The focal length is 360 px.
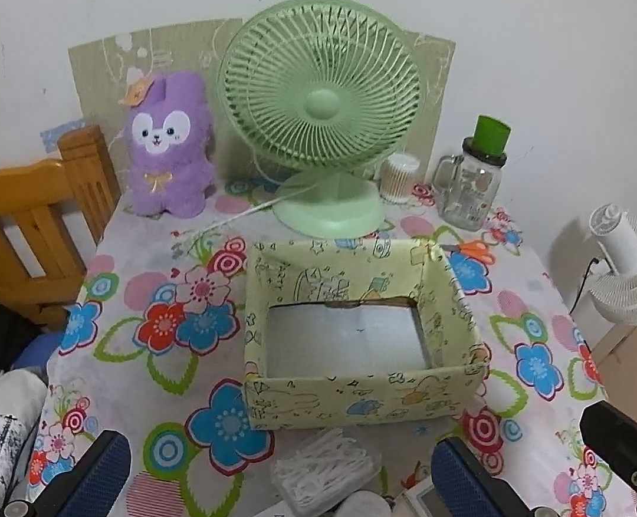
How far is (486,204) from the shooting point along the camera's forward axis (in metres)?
0.532

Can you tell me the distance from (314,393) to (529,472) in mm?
263

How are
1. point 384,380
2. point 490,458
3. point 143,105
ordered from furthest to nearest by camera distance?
1. point 143,105
2. point 490,458
3. point 384,380

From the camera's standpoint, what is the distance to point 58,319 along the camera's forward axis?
0.729 metres

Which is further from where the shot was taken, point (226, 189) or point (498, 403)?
point (226, 189)

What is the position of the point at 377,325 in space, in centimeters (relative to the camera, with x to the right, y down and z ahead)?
(6.8, 7.4, 40.1)

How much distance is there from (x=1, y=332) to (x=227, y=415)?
702 millimetres

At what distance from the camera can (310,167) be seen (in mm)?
438

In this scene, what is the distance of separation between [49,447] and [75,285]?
51.4cm

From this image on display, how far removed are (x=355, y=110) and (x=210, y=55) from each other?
279mm

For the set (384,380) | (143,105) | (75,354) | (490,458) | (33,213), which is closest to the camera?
(384,380)

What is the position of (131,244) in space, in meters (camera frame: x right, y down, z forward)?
(-0.272, -0.029, 0.484)

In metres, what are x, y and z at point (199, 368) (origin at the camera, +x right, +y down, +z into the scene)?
(-0.123, 0.112, 0.349)

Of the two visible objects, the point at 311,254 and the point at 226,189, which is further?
the point at 226,189

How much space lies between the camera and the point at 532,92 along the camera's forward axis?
1.816 ft

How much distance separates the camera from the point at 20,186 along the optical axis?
0.483 meters

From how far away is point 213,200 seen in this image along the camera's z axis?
1.879 ft

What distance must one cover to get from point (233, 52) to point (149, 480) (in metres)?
0.423

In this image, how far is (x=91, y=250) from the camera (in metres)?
0.651

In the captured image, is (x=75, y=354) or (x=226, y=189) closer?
(x=75, y=354)

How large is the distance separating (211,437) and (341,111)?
34.3cm

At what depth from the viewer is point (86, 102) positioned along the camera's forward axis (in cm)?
46.9

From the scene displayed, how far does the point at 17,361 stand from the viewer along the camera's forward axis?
0.592 meters
